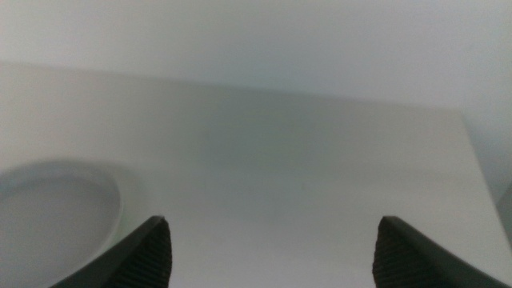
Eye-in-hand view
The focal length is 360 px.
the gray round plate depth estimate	40.5 cm
